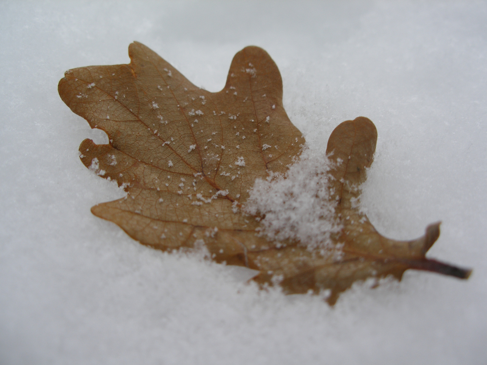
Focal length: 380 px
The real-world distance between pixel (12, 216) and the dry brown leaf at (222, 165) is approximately 0.040 meters.
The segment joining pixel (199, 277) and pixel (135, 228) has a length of 0.014 meters.
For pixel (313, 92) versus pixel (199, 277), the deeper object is pixel (313, 92).
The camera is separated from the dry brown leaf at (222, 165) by 0.070 meters.
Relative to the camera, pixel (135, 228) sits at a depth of 0.064 meters.
